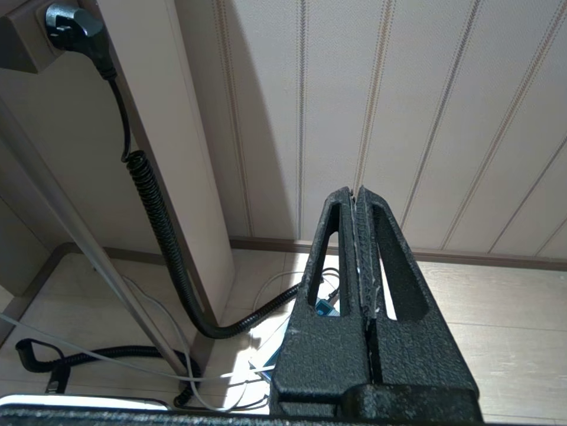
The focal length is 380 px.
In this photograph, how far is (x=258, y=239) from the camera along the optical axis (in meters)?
1.006

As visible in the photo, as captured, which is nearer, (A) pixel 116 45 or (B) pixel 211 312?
(A) pixel 116 45

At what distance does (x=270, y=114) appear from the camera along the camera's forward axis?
0.696m

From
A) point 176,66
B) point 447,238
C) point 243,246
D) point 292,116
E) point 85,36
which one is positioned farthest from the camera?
point 243,246

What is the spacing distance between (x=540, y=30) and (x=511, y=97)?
10.4 cm

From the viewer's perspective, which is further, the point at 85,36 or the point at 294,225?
the point at 294,225

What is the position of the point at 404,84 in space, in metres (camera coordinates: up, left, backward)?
(0.205, -0.193, -0.590)

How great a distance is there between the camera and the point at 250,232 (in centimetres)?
99.6

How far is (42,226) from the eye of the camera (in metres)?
0.983

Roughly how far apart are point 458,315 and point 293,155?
523mm

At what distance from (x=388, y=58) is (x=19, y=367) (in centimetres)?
96.3

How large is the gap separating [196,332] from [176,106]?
54.3cm

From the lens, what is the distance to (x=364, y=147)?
707 mm

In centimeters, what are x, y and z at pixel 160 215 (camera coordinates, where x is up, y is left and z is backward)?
(-0.3, 16.2, -52.3)

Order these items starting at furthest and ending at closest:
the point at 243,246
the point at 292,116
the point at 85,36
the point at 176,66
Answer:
the point at 243,246 > the point at 292,116 > the point at 176,66 > the point at 85,36

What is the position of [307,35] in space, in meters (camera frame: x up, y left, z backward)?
(0.267, -0.036, -0.570)

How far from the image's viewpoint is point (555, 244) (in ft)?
2.541

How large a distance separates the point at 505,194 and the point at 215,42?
593 millimetres

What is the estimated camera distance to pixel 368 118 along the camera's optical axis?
65.6 cm

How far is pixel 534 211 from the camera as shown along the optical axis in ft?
2.348

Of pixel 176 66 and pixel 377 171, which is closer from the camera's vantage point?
pixel 176 66

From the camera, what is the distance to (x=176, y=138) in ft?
1.837

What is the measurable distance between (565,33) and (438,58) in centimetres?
16.4
